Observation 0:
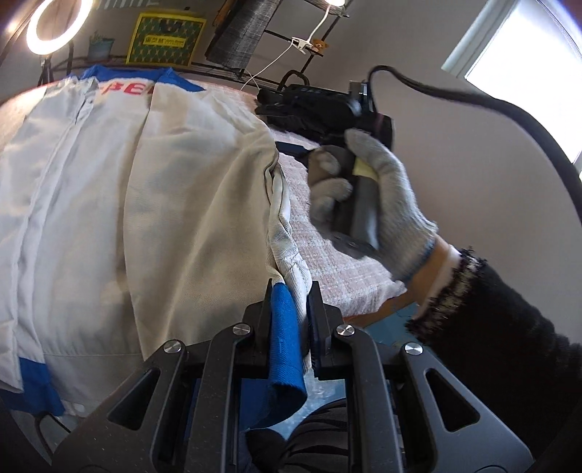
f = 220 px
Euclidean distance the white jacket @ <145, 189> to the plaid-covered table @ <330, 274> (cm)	23.8
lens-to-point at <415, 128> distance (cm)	101.7
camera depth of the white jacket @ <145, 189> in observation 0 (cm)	19.8
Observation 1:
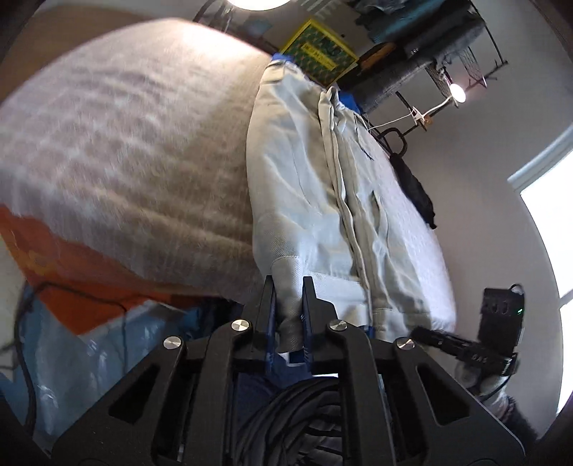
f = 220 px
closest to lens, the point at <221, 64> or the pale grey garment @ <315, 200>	pale grey garment @ <315, 200>
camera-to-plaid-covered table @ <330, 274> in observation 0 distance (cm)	27.6
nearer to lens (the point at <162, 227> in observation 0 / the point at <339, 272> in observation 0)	point at <162, 227> in observation 0
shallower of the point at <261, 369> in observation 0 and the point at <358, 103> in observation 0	point at <261, 369> in observation 0
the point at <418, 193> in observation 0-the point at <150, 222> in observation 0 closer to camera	point at <150, 222> in observation 0
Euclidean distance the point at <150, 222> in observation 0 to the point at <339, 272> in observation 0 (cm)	23.1
